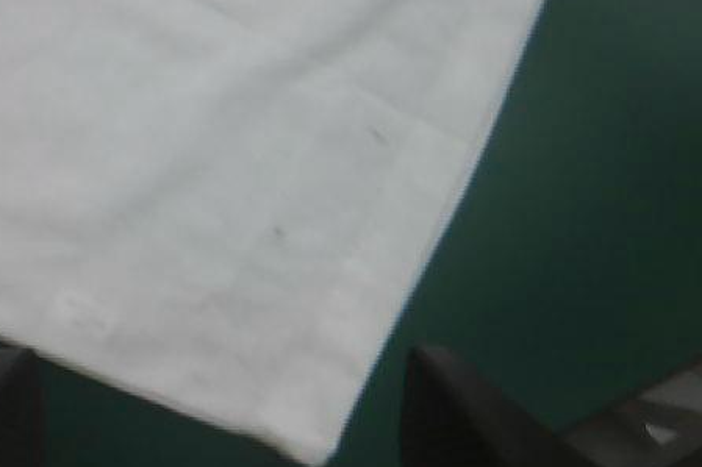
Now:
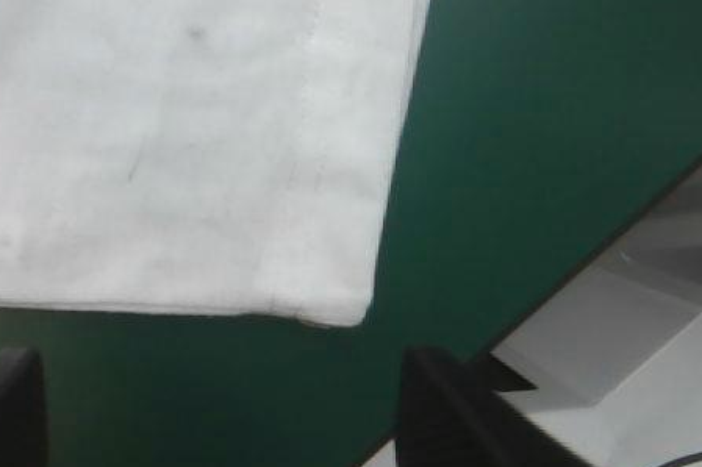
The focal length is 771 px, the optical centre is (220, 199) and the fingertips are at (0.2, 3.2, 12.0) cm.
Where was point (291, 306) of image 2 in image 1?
[277, 438]
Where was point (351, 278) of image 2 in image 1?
[324, 430]
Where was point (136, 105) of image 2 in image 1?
[223, 264]
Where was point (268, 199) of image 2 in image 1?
[286, 356]
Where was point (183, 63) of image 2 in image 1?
[264, 248]
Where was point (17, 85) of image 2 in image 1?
[152, 225]
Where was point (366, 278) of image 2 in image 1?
[334, 433]
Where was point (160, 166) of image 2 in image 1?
[223, 309]
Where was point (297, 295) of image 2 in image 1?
[283, 431]
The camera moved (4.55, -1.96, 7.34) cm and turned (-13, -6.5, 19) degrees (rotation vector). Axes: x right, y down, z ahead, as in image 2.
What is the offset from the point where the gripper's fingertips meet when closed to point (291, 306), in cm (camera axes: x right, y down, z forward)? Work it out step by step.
In image 1: (277, 438)
Lens distortion: small
Without the rotation = (277, 438) rotated by (13, 6.5, -19) degrees = (406, 217)
Disparity in x = 406 - 291 = 115 px
Pixels from centre = 406 - 220 = 186 px
Depth = (focal length · move right - pixels from centre · move ahead) / disparity = (771 · 4.55 - 186 · 7.34) / 115 = (3508.05 - 1365.24) / 115 = 2142.81 / 115 = 18.6 cm
Right of the camera = (x - centre x) · depth / focal length = (291 - 220) · 18.6 / 771 = 1.7 cm
Down from the camera = (y - centre y) · depth / focal length = (306 - 199) · 18.6 / 771 = 2.6 cm
Offset = (right, down, depth) - fingertips = (1.7, 2.6, 18.6) - (0.2, 3.2, 12.0) = (1.5, -0.6, 6.6) cm
Is that point where the fingertips would close? no
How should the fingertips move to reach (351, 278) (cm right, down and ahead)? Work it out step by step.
In image 1: (324, 430)
Lens distortion: small
Without the rotation = (324, 430) rotated by (13, 6.5, -19) degrees = (449, 195)
Disparity in x = 449 - 351 = 98 px
Pixels from centre = 449 - 220 = 229 px
Depth = (focal length · move right - pixels from centre · move ahead) / disparity = (771 · 4.55 - 229 · 7.34) / 98 = (3508.05 - 1680.86) / 98 = 1827.19 / 98 = 18.6 cm
Right of the camera = (x - centre x) · depth / focal length = (351 - 220) · 18.6 / 771 = 3.2 cm
Down from the camera = (y - centre y) · depth / focal length = (278 - 199) · 18.6 / 771 = 1.9 cm
Offset = (right, down, depth) - fingertips = (3.2, 1.9, 18.6) - (0.2, 3.2, 12.0) = (3.0, -1.3, 6.6) cm
Is that point where the fingertips would close? no
